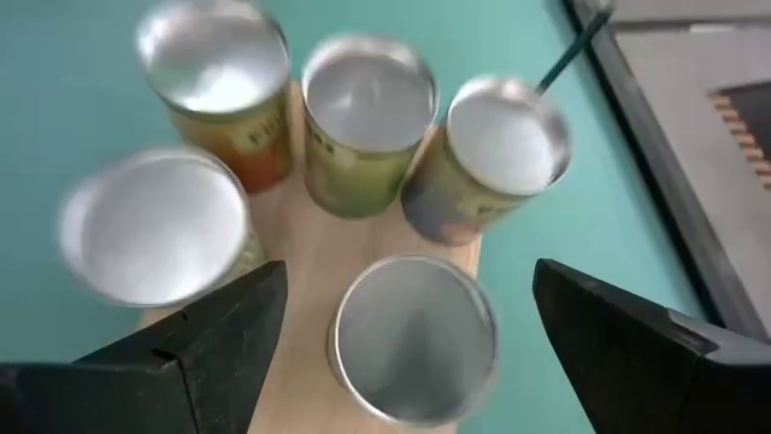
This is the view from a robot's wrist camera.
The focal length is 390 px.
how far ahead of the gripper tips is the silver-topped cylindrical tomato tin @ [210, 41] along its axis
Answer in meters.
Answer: Something like 0.098 meters.
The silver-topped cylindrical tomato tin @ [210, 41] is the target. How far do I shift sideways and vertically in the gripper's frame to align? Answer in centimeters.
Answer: Go 9.0 centimeters to the left and 6.8 centimeters up.
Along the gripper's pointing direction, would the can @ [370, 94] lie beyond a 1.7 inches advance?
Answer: Yes.
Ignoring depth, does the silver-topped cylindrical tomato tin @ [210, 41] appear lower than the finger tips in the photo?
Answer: No.
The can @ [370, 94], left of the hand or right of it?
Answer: Left.
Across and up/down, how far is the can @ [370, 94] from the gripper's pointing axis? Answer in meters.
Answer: The sideways and vertical offset from the gripper's axis to the can @ [370, 94] is 0.018 meters to the left and 0.045 meters up.
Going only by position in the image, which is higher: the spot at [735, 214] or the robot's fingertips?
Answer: In the image, the spot at [735, 214] appears higher than the robot's fingertips.
